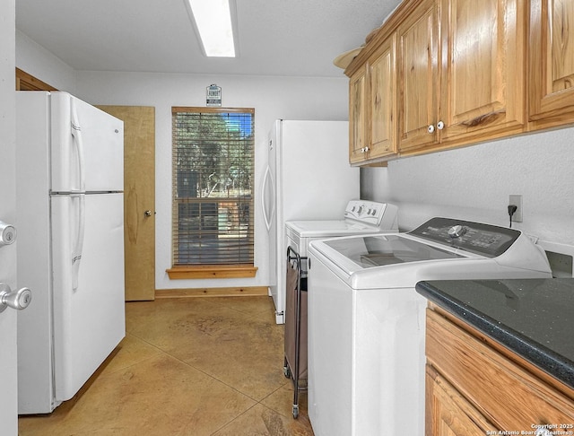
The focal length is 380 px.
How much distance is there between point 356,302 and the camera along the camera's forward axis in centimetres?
122

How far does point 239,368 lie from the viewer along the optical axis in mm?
2590

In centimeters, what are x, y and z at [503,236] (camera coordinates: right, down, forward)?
(84, 7, 147)

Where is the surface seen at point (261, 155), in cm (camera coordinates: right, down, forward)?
(-29, -71, 434)

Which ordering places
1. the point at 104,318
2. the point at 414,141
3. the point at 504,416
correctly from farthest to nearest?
the point at 104,318
the point at 414,141
the point at 504,416

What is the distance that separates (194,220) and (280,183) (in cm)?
136

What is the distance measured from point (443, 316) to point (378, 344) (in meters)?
0.38

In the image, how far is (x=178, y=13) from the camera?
2789mm

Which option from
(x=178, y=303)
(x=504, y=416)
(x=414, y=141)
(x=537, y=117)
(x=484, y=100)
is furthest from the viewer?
(x=178, y=303)

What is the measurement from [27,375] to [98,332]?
440mm

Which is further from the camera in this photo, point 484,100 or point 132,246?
point 132,246

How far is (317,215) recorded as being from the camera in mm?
3492

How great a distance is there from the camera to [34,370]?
6.59 ft

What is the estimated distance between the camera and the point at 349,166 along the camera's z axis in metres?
3.54

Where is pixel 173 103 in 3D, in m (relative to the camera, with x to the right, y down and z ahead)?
(-1.27, -1.28, 4.22)

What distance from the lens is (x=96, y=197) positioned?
2.33 metres

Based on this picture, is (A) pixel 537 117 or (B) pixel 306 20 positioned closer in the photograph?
(A) pixel 537 117

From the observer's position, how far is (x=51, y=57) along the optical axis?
3.61 meters

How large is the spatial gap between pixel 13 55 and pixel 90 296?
167 centimetres

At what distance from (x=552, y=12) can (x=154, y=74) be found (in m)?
3.99

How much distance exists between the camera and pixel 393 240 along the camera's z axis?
6.24 feet

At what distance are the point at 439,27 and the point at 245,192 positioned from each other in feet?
10.1

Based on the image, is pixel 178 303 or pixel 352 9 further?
pixel 178 303
